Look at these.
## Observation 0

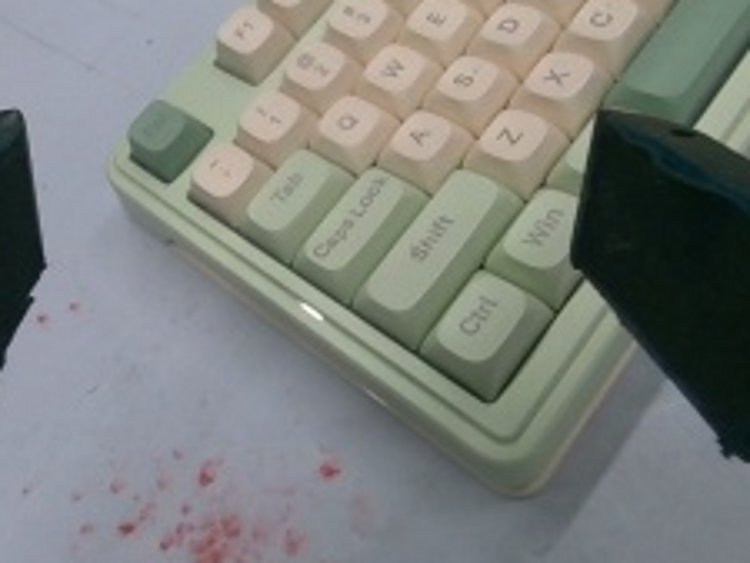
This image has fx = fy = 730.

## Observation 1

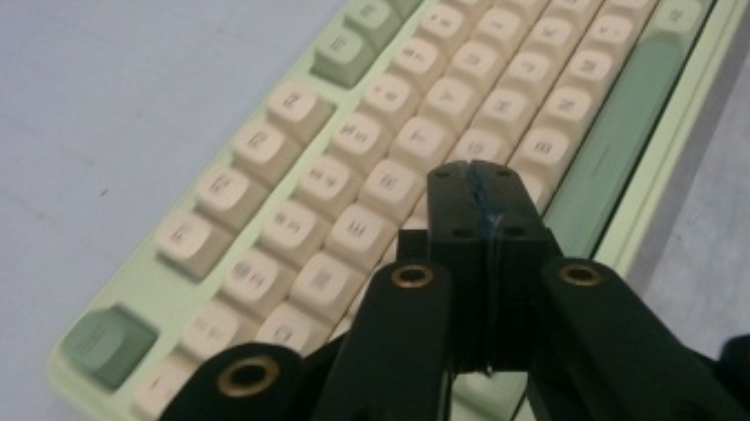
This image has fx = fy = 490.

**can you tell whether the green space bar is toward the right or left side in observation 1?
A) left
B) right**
B

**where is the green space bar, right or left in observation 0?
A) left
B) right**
B

